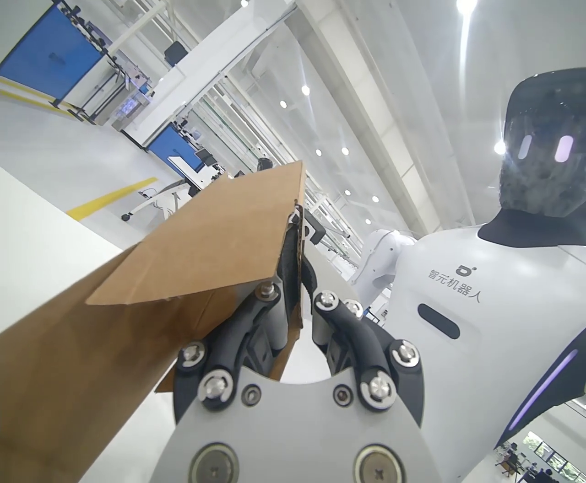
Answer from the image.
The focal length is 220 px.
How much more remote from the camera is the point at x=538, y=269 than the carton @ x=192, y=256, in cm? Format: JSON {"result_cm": 17.2}
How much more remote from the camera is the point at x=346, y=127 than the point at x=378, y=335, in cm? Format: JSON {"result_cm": 506.7}
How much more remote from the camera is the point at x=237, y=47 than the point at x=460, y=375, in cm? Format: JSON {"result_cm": 364.7}
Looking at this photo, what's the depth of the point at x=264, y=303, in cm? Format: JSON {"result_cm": 8.8}
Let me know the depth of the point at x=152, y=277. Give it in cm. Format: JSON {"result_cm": 7.7}
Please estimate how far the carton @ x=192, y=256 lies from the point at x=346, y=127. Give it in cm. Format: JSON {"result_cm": 585.6}
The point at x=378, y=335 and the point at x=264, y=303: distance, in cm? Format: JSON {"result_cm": 4.4}
